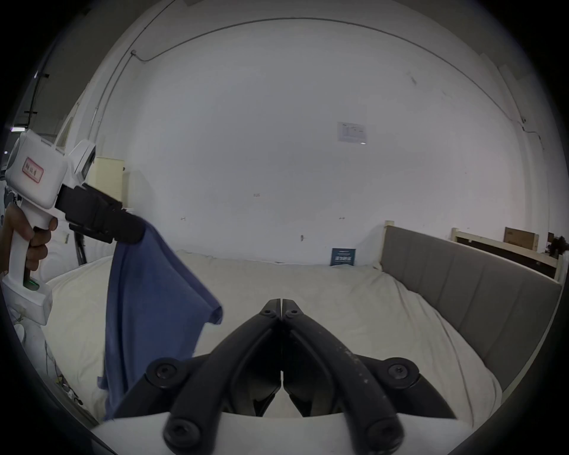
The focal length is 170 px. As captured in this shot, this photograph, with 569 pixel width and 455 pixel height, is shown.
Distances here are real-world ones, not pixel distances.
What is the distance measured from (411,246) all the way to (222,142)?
4.703ft

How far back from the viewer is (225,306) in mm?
580

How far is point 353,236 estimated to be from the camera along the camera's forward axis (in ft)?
3.747

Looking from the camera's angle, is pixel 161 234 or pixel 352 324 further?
pixel 161 234

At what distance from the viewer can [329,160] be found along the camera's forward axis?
1093mm

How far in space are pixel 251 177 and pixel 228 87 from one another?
2.962 ft

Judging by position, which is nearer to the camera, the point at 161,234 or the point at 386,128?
the point at 386,128

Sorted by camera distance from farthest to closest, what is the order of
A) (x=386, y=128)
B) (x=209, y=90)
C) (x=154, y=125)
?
(x=154, y=125) → (x=209, y=90) → (x=386, y=128)

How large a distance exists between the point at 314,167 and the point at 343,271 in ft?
2.365

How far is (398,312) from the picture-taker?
50.6 cm

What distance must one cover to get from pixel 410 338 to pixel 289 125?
136.7 cm

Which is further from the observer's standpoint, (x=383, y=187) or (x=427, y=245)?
(x=383, y=187)

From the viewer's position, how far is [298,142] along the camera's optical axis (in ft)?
3.597

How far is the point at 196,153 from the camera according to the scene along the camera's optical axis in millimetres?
1174

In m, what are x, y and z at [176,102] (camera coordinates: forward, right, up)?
(1.124, -1.075, 1.242)

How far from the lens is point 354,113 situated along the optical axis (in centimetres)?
101.9

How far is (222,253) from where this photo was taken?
124.4cm

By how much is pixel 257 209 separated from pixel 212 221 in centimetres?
37.6

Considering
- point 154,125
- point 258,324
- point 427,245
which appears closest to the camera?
point 258,324

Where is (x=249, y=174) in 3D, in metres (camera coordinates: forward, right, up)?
(1.156, -0.250, 0.389)

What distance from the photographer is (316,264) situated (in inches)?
44.04

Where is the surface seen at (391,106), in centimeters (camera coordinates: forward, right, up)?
(96.7, 88.4, 101.3)

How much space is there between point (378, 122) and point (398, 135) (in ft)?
0.625
